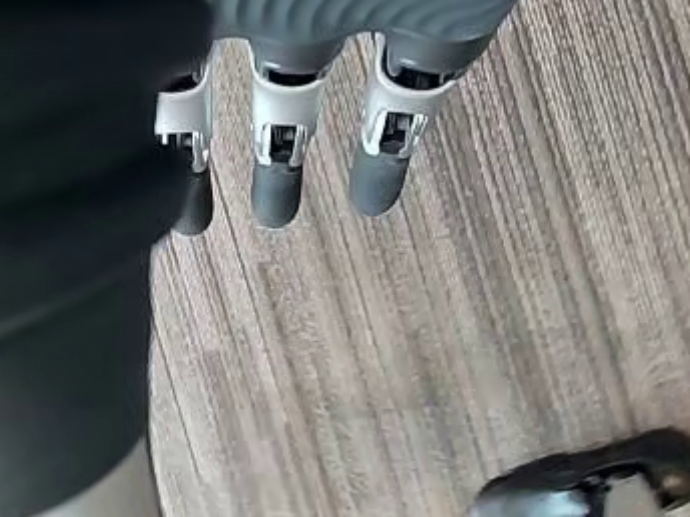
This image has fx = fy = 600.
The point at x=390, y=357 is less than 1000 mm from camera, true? Yes.
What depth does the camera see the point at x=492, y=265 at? ~605 mm.
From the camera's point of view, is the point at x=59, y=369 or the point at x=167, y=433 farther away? The point at x=167, y=433.
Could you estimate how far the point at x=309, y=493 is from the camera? ~681 mm.
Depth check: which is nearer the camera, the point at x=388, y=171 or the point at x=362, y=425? The point at x=388, y=171.
